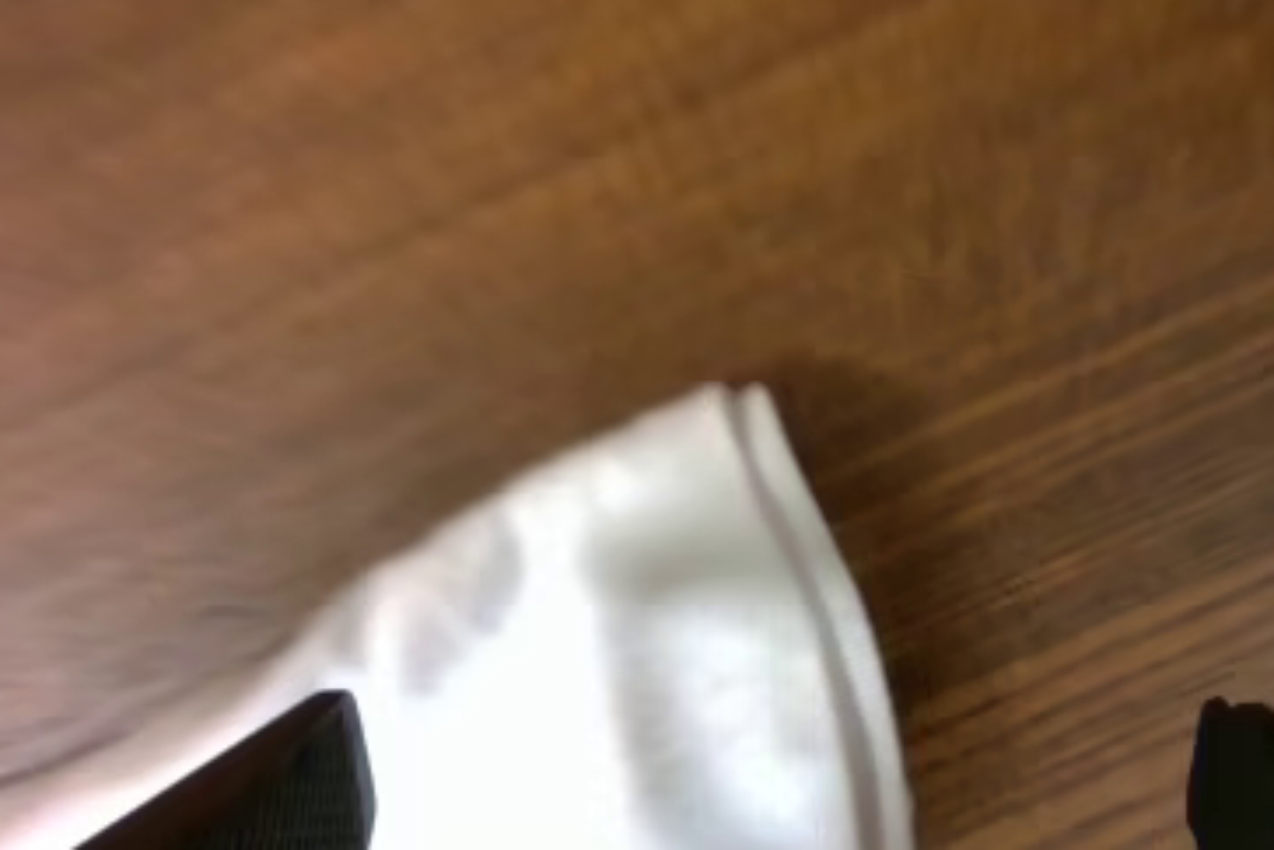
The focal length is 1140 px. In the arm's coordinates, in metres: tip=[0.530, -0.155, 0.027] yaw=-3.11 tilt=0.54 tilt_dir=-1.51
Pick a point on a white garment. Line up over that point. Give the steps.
White garment: at (600, 659)
Where the gripper would land: (809, 686)
Offset right in the image ≈ -0.023 m
Offset up in the image ≈ 0.003 m
Image right, in the arm's axes = (cos(yaw), sin(yaw)) = (cos(-3.11), sin(-3.11)) = (-1.000, -0.032)
Image up, in the arm's axes = (-sin(yaw), cos(yaw)) = (0.032, -1.000)
Move = offset right × image right + offset up × image up = -0.023 × (-1.000, -0.032) + 0.003 × (0.032, -1.000) = (0.023, -0.002) m
Target = tip + move = (0.530, -0.155) + (0.023, -0.002) = (0.553, -0.157) m
Length of the move = √(0.023² + (-0.002)²) = 0.023 m
Lined up already (within 0.02 m)? 0.023 ≥ 0.02, so no
